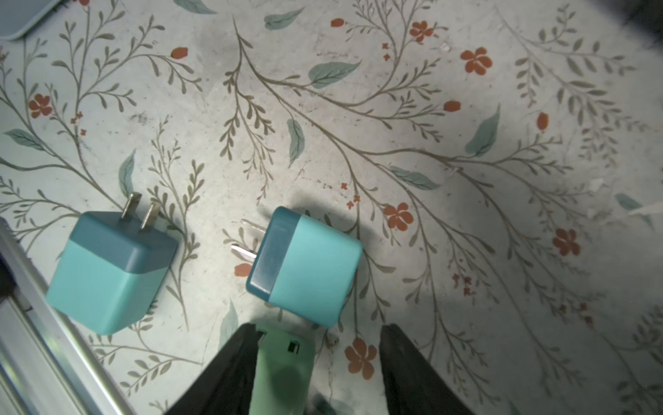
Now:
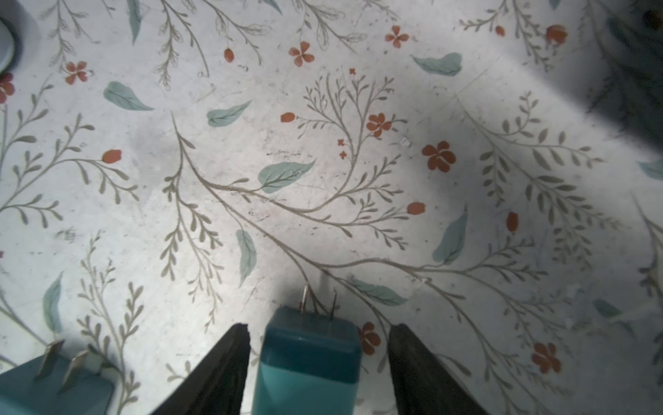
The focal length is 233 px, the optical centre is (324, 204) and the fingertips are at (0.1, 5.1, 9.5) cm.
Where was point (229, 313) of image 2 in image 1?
[278, 190]
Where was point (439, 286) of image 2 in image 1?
[470, 175]
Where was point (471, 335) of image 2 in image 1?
[497, 219]
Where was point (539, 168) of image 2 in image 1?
[572, 74]
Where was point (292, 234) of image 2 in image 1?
[338, 124]
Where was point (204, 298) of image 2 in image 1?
[257, 176]
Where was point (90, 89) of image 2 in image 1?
out of view
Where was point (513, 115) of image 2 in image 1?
[550, 25]
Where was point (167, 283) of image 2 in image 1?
[225, 161]
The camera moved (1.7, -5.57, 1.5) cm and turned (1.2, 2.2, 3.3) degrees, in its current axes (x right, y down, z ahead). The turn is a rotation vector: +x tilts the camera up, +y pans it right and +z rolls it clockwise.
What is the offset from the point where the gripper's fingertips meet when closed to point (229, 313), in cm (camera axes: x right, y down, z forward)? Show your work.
Match in image 1: (278, 190)
Lens distortion: small
Corrected for the turn = (278, 190) rotated by (-1.2, -2.2, -3.3) degrees = (268, 198)
Disparity in y = 198 − 313 = -115 px
Pixels from centre = 198 − 204 = -6 px
Depth = (focal length × move down − pixels from centre × move ahead) ÷ disparity = (233 × (-5.57) − (-6) × 1.5) ÷ (-115) = (-1297.81 − (-9)) ÷ (-115) = -1288.81 ÷ (-115) = 11.2 cm
Right of the camera ≈ -4.6 cm
Down from the camera ≈ 4.9 cm
Offset = (right, down, depth) − fingertips = (-4.6, 4.9, 11.2) − (0.1, 5.1, 9.5) = (-4.7, -0.2, 1.7) cm
Between the fingers? no
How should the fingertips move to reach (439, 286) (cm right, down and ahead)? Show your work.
Match in image 1: (470, 175)
Lens distortion: small
Corrected for the turn = (470, 175) rotated by (-1.2, -2.2, -3.3) degrees = (456, 173)
Disparity in y = 173 − 286 = -113 px
Pixels from centre = 173 − 204 = -31 px
Depth = (focal length × move down − pixels from centre × move ahead) ÷ disparity = (233 × (-5.57) − (-31) × 1.5) ÷ (-113) = (-1297.81 − (-46.5)) ÷ (-113) = -1251.31 ÷ (-113) = 11.1 cm
Right of the camera ≈ 5.5 cm
Down from the camera ≈ 3.7 cm
Offset = (right, down, depth) − fingertips = (5.5, 3.7, 11.1) − (0.1, 5.1, 9.5) = (5.4, -1.4, 1.6) cm
Between the fingers? no
